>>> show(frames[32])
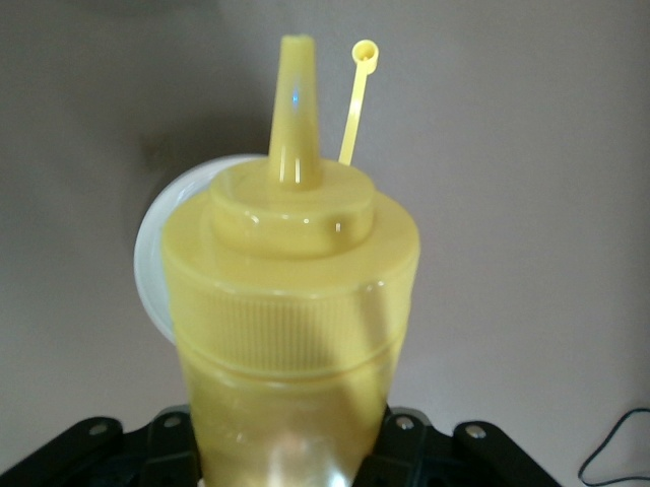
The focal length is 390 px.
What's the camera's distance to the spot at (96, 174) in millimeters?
about 318 mm
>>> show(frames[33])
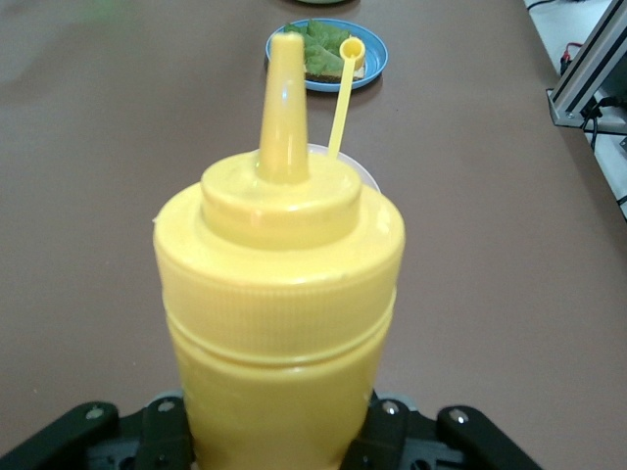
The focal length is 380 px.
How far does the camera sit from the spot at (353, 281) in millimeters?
about 70 mm
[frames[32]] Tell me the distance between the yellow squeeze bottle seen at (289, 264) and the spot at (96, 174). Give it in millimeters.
about 304 mm
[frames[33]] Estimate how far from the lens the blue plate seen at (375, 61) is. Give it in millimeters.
about 617 mm
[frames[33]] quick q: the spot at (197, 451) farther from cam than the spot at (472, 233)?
no
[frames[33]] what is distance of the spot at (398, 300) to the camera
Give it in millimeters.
about 394 mm
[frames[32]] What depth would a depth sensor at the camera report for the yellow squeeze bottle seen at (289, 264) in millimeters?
about 81 mm
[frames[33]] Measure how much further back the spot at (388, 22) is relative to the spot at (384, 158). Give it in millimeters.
about 220 mm
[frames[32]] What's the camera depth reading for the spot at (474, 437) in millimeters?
about 105 mm
